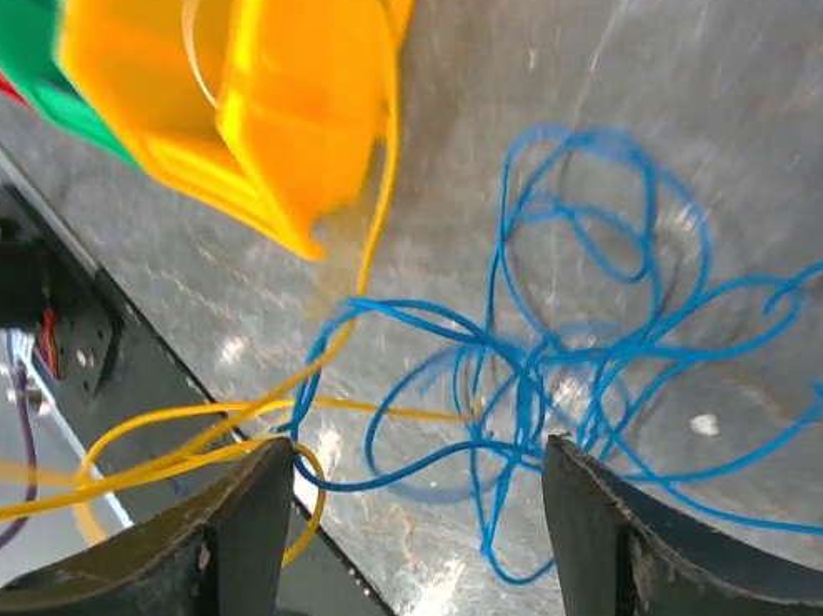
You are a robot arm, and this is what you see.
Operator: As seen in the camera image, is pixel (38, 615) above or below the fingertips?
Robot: below
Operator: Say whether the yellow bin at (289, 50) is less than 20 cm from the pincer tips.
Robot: yes
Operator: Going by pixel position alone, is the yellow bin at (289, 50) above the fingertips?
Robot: yes
